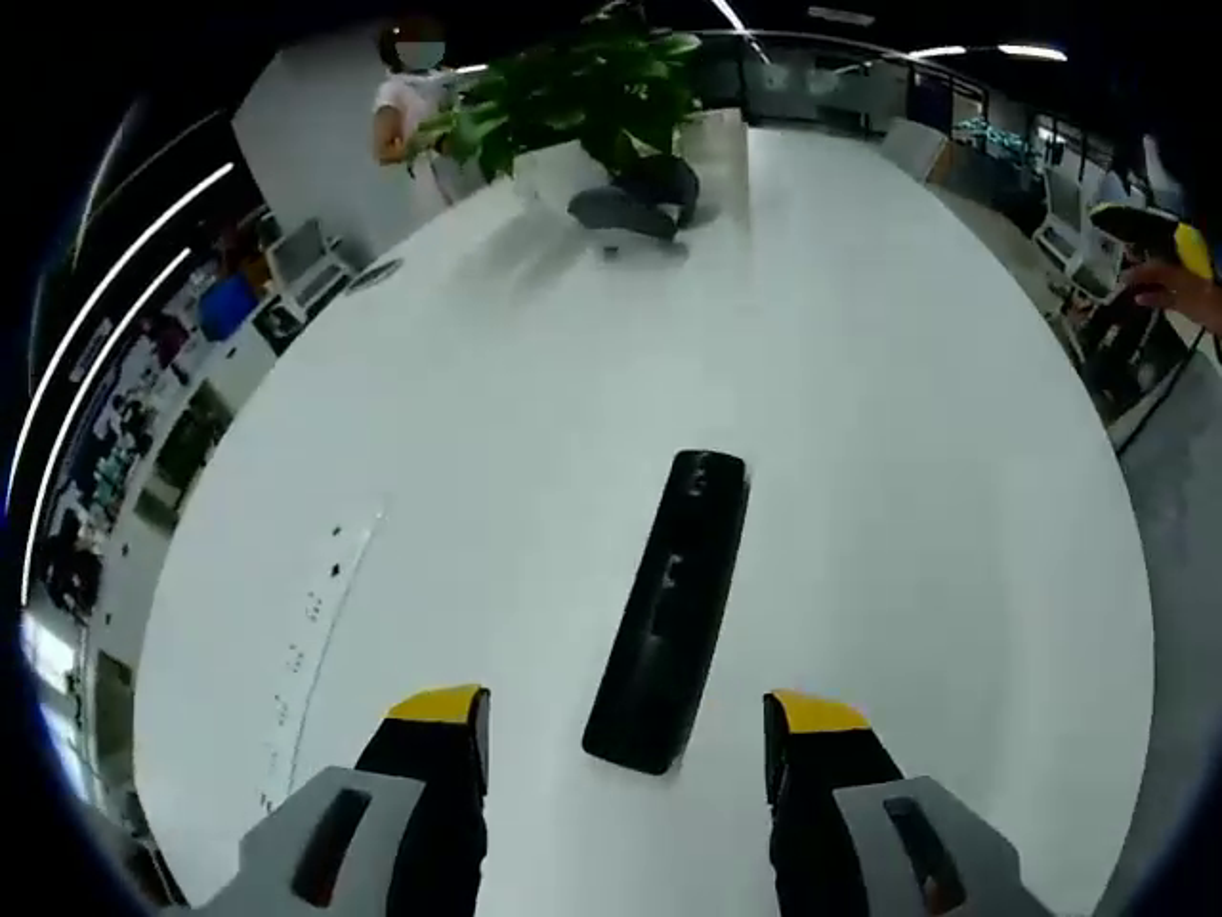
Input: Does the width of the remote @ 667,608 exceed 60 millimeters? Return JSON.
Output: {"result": false}
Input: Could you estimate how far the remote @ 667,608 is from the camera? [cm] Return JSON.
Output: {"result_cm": 17.0}
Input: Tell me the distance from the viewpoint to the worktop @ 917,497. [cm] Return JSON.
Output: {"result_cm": 18.2}
